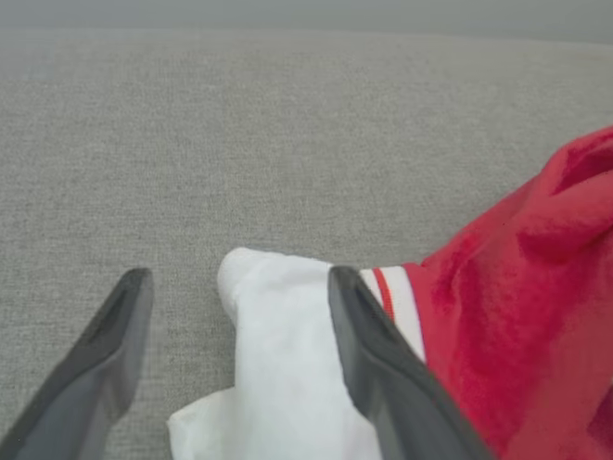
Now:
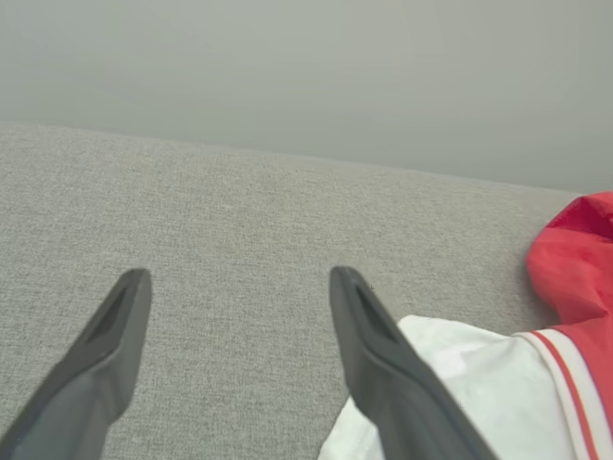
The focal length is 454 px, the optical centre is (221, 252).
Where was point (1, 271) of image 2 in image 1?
out of view
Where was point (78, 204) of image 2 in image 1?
[56, 102]
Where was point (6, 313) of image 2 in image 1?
[3, 214]
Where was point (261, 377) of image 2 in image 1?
[263, 245]
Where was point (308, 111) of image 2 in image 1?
out of view
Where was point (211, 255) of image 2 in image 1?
[201, 136]
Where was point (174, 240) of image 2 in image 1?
[161, 126]
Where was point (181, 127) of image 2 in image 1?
[153, 18]
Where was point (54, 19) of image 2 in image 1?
out of view
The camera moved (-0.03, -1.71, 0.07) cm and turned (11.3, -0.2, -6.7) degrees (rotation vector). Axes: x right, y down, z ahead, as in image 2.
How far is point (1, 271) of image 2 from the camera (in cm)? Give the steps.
In image 1: out of view, so can't triangulate
Depth by eye ≈ 24.1 cm
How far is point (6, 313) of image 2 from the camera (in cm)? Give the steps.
In image 1: (3, 214)
Lens distortion: small
Corrected for the turn = (3, 214) rotated by (-11.3, 0.2, 6.7) degrees = (6, 279)
Shift in y = 279 - 313 = -34 px
Pixels from centre = 279 - 252 = 27 px
Depth = (focal length * move down - pixels from centre * move ahead) / shift = (454 * (-1.71) - 27 * 0.07) / (-34) = (-776.34 - 1.89) / (-34) = -778.23 / (-34) = 22.9 cm
